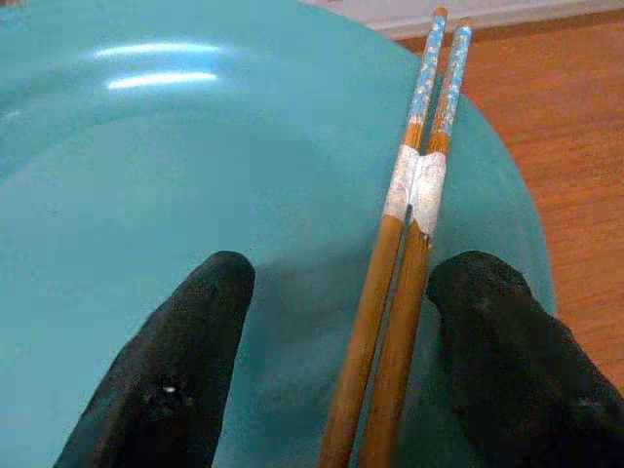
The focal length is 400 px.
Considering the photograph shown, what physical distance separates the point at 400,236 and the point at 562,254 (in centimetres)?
8.0

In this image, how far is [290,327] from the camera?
0.108 metres

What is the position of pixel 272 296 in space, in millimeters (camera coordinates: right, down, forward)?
(-11, 19, 112)

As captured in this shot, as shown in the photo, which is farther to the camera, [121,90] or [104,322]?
[121,90]

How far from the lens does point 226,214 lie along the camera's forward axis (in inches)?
4.97

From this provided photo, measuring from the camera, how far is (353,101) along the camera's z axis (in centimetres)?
14.2

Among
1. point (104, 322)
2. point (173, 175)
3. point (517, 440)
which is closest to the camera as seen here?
point (517, 440)

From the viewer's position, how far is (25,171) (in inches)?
5.26

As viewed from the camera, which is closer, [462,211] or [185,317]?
[185,317]

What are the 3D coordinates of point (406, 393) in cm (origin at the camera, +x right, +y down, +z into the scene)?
(2.1, 3.7, 8.8)

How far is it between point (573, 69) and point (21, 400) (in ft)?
0.916

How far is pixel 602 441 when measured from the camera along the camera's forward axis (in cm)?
5.5

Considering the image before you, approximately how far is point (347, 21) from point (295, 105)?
0.039 m

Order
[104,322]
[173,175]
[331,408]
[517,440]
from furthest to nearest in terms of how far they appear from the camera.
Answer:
[173,175] > [104,322] > [331,408] > [517,440]

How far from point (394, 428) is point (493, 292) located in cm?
3.4

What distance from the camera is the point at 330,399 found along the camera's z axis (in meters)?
0.098

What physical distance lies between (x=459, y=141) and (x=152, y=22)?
0.120 metres

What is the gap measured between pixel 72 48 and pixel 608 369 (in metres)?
0.212

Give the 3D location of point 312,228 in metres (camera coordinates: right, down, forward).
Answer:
(0.001, -0.001, 0.123)

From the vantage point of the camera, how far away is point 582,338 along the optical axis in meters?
0.127

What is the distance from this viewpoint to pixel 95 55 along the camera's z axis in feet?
0.480

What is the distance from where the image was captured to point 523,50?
0.224m

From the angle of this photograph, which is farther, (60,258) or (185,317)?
(60,258)
